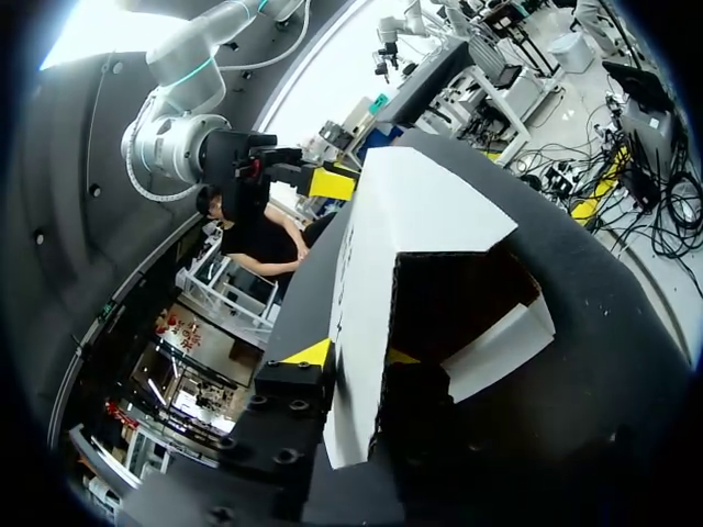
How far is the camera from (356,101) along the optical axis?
12.653ft

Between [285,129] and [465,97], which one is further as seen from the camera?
[285,129]

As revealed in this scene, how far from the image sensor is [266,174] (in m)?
0.200

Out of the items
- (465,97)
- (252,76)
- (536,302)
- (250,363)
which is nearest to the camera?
(536,302)

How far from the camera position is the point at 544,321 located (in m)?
0.064

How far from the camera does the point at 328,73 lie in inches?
137.58

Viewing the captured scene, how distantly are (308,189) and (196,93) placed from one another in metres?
0.273

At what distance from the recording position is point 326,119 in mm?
4128

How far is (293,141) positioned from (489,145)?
4.177m

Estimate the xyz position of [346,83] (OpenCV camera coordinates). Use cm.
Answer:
(-13.6, -342.9, 363.5)

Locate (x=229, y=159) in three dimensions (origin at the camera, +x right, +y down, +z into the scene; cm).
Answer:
(-13.1, -10.4, 20.4)

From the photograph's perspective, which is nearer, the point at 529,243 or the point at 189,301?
the point at 529,243

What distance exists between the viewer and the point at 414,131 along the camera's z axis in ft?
1.545

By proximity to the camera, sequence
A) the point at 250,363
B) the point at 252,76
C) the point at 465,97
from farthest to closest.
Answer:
the point at 250,363, the point at 252,76, the point at 465,97

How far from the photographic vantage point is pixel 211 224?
3.615 metres

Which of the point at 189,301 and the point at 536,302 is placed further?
the point at 189,301

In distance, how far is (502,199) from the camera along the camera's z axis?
141 mm

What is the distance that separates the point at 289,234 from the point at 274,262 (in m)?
0.216

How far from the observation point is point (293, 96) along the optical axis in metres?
3.810

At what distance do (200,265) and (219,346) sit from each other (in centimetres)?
221.0

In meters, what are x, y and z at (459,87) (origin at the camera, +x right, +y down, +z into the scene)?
(1.681, -2.707, 2.650)

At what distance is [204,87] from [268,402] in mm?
400

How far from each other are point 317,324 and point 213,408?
548.5 cm
